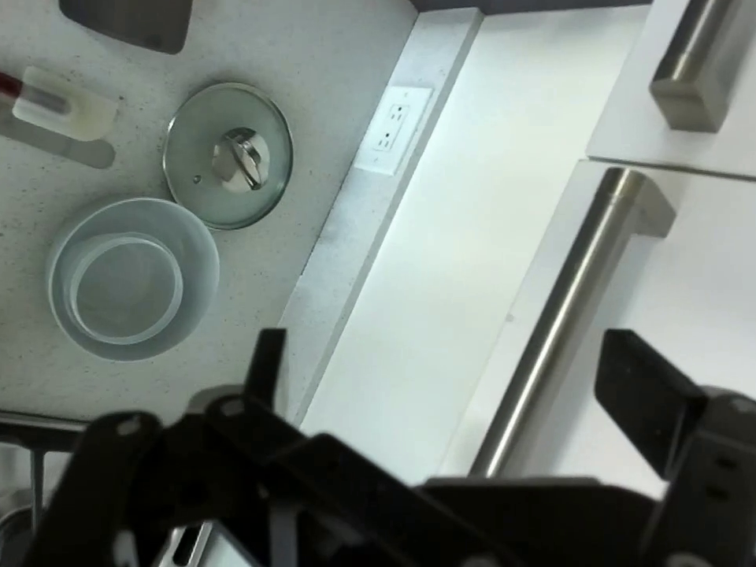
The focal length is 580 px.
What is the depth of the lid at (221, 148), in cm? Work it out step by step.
Physical size ≈ 16.7 cm
Edge pixels: (177, 113), (281, 196)
Size in the image = √((281 − 177)² + (196 − 113)²) = 133 px
Depth = focal length × physical size ÷ size in the image = 580 × 16.7 ÷ 133 = 72.8 cm
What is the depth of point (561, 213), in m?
0.239
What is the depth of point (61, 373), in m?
0.643
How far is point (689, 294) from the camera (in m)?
0.199
